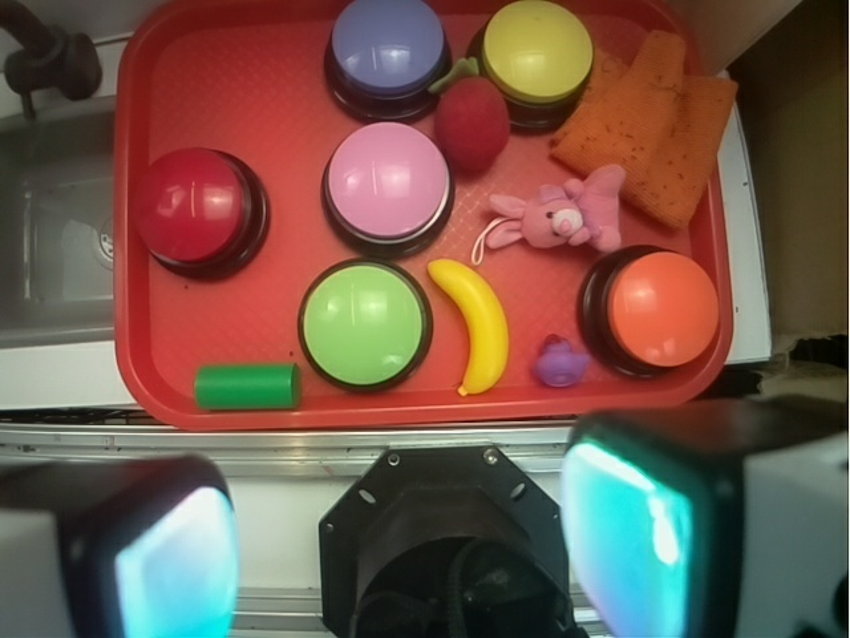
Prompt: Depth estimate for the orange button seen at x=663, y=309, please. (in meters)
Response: 0.264

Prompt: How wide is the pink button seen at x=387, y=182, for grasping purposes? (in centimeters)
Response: 8.0

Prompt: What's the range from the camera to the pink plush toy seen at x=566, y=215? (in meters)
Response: 0.263

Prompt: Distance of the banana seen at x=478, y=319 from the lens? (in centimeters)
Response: 27.7

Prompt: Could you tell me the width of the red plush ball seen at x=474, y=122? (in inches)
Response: 1.9

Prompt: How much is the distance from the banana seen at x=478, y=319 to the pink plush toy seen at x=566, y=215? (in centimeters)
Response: 8.2

